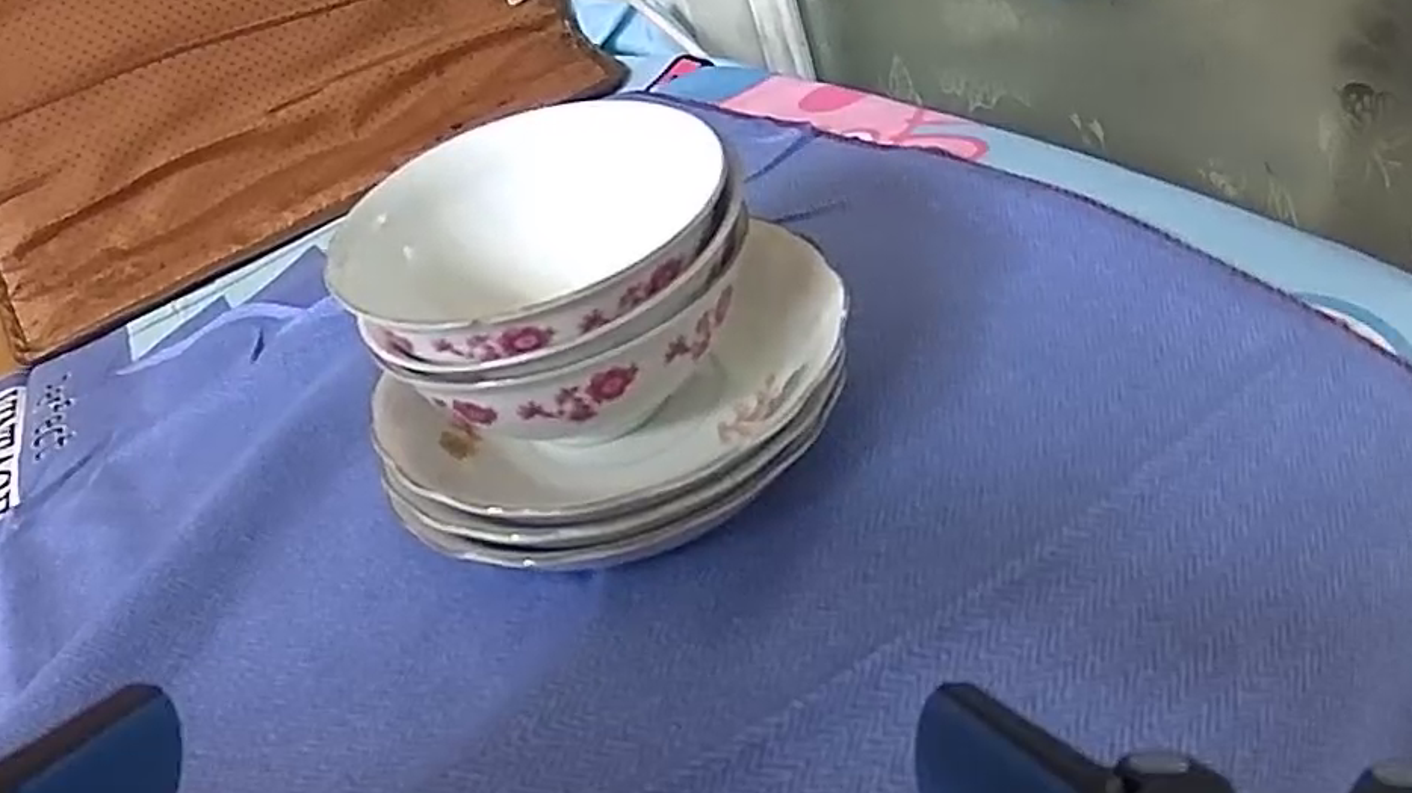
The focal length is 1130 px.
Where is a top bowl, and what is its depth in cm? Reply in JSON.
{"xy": [544, 222], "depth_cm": 26.1}
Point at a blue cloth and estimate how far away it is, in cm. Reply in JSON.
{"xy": [1107, 482], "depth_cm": 20.7}
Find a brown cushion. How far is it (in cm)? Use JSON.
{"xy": [183, 11], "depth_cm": 57.8}
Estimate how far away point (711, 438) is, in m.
0.23
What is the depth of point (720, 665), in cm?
21.1
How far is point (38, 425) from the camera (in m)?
0.45
